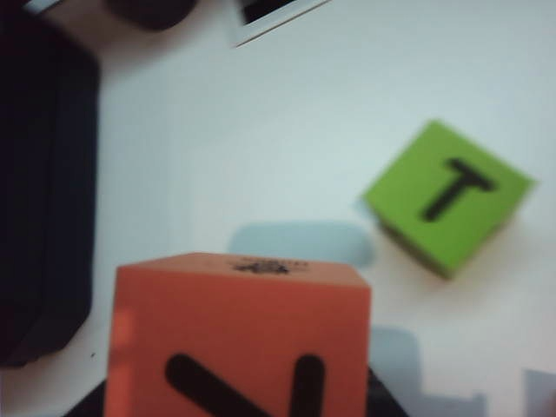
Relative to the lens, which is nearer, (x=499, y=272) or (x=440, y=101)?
(x=499, y=272)

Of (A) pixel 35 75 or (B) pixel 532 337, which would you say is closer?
(B) pixel 532 337

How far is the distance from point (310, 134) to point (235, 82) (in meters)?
0.08

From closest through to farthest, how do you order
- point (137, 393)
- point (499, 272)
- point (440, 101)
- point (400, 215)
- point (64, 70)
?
point (137, 393) → point (400, 215) → point (499, 272) → point (440, 101) → point (64, 70)

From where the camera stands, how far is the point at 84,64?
0.34 m

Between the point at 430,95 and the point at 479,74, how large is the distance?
1.11 inches

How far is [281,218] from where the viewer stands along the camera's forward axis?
250 millimetres

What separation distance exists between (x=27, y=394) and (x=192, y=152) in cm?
21.4

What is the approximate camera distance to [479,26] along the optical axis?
0.23m

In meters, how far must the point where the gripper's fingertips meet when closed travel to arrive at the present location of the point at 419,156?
0.12

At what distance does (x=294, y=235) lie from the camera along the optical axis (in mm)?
244

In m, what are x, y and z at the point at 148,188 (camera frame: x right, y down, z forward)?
(-0.103, -0.016, 0.297)

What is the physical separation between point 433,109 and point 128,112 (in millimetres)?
236

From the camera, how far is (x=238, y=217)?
0.859ft

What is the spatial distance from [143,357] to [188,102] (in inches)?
10.20

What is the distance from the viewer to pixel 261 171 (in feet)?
0.87

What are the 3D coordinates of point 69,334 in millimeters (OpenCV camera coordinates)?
(-154, 89, 281)

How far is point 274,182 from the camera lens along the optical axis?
25.9cm

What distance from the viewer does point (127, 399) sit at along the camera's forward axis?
7.4 cm

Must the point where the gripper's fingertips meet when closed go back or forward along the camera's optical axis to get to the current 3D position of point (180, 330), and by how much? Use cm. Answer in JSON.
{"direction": "back", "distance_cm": 2.0}

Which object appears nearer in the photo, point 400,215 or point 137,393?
point 137,393

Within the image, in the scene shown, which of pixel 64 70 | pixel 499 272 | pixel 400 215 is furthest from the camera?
pixel 64 70

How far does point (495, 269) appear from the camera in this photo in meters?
0.20

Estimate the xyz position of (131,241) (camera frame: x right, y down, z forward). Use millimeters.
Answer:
(-113, 23, 289)

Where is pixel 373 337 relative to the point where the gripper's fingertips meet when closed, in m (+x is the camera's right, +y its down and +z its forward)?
(0.056, 0.031, 0.117)

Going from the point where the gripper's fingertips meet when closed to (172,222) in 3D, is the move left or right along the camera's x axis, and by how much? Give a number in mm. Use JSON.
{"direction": "left", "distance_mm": 71}
